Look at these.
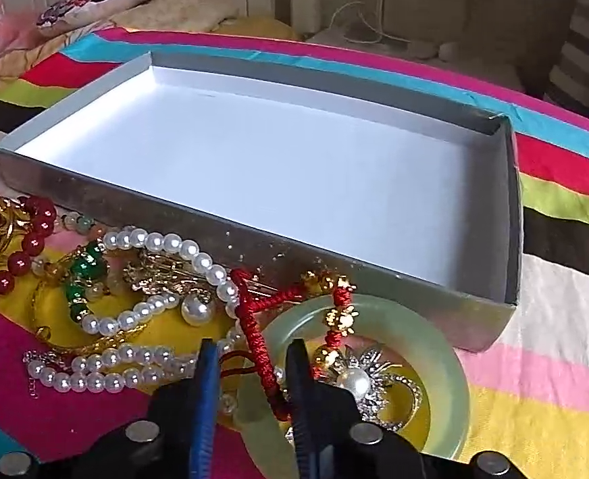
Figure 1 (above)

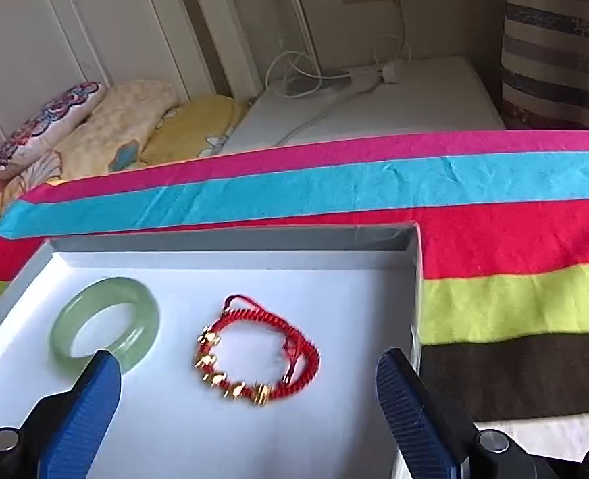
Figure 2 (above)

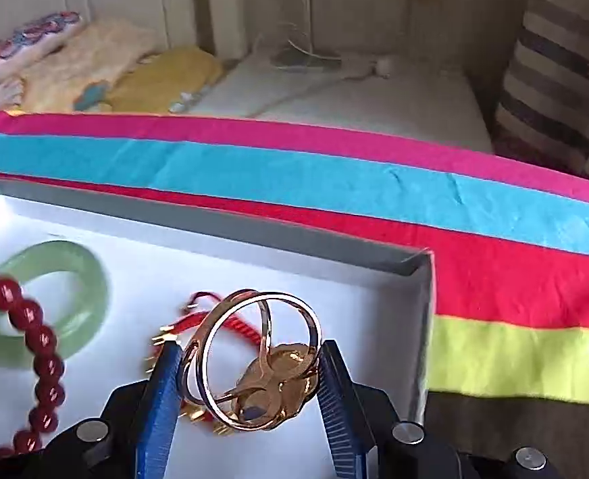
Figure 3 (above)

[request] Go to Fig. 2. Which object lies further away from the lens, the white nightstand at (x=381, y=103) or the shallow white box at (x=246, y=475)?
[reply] white nightstand
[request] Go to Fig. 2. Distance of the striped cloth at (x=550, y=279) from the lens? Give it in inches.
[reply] 7.9
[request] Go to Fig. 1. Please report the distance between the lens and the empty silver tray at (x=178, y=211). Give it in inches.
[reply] 6.6
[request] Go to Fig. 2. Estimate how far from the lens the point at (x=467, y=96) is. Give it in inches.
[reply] 28.1
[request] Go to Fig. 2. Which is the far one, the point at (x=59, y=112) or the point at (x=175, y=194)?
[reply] point at (x=59, y=112)
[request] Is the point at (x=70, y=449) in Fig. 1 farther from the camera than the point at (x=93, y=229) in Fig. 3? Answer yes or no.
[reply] no
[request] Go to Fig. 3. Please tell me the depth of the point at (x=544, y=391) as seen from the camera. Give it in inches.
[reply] 6.4
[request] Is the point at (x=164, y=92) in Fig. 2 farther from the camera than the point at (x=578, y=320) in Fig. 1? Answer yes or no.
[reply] yes
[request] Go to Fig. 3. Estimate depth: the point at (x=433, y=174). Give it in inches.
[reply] 11.3
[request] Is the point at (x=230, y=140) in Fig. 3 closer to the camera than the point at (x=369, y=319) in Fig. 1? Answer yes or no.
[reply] no
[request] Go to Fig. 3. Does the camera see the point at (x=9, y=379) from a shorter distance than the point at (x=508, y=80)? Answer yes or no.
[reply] yes
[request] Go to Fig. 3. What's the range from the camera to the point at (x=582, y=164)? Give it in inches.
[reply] 22.0
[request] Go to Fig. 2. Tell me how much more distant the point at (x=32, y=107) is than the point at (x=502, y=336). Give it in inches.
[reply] 39.5
